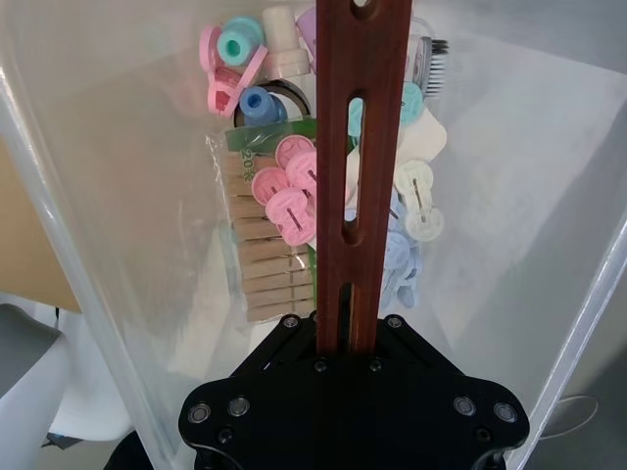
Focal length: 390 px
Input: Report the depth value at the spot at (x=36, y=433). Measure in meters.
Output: 0.484m
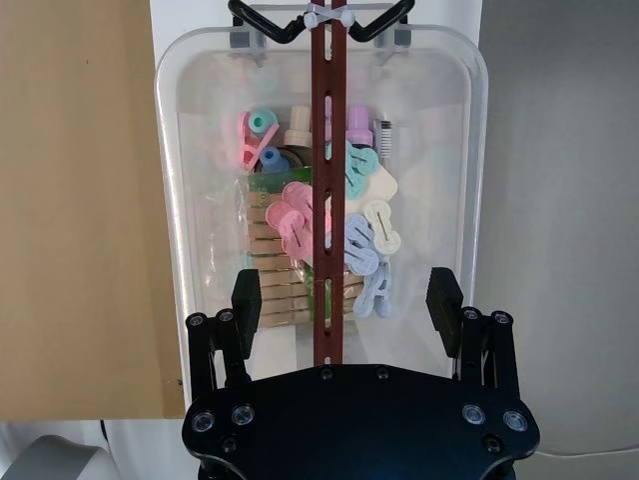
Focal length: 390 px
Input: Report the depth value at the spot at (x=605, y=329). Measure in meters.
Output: 1.185m
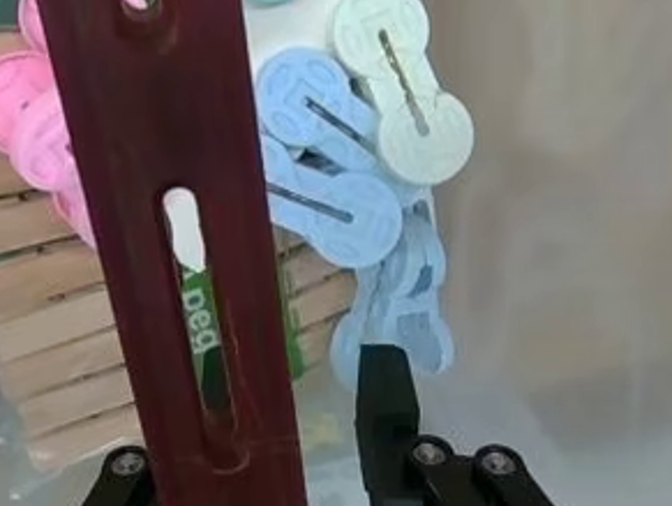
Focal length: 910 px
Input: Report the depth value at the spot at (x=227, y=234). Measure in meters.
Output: 0.103m
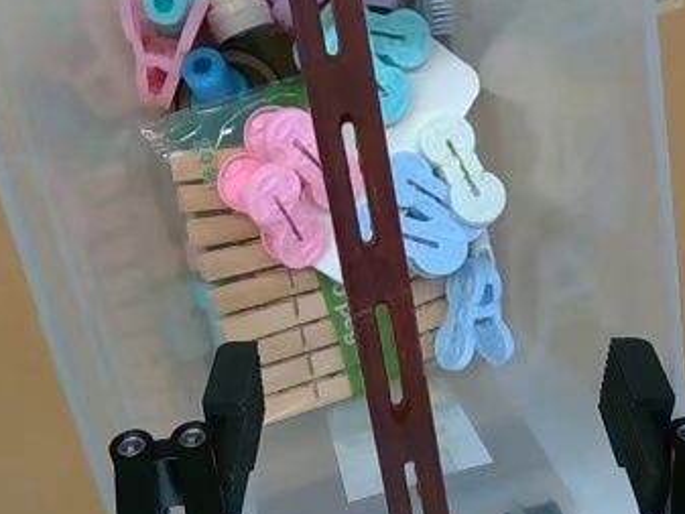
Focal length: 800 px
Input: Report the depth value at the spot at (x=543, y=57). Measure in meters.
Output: 0.373m
